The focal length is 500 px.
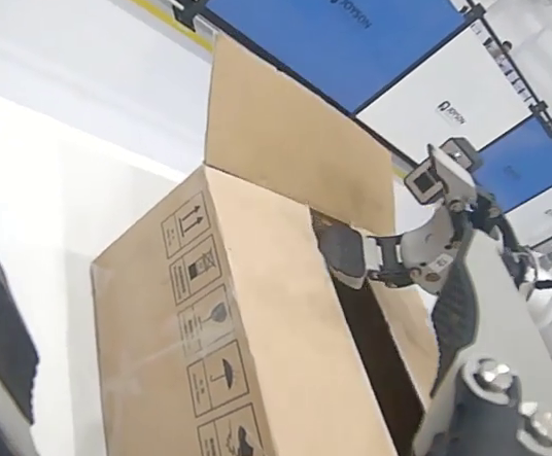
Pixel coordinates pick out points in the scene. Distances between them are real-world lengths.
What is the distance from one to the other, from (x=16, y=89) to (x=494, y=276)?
155.8 centimetres

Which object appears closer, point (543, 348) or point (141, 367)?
point (543, 348)

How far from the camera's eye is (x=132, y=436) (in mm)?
341

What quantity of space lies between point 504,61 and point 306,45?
1.47m

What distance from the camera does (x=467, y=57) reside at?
3.36 metres

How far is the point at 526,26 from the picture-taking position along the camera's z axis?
604.1 cm

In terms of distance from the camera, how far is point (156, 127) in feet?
5.99

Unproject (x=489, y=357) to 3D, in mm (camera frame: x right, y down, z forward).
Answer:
(39, 24, 95)

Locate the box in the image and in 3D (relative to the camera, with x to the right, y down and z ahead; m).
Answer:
(207, 326), at (-0.044, 0.064, 0.317)

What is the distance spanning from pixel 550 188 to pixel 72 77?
4.77 m

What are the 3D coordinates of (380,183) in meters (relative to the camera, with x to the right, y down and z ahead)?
(0.117, -0.050, 0.572)

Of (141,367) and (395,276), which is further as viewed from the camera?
(395,276)

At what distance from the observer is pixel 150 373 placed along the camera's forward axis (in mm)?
343

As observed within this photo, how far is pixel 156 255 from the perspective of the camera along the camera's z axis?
1.224 feet

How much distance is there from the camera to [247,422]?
0.28 metres

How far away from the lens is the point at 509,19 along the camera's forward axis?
6.03m

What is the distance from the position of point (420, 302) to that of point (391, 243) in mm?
118

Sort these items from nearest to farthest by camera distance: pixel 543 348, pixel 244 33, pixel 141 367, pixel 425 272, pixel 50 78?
pixel 543 348, pixel 141 367, pixel 425 272, pixel 50 78, pixel 244 33
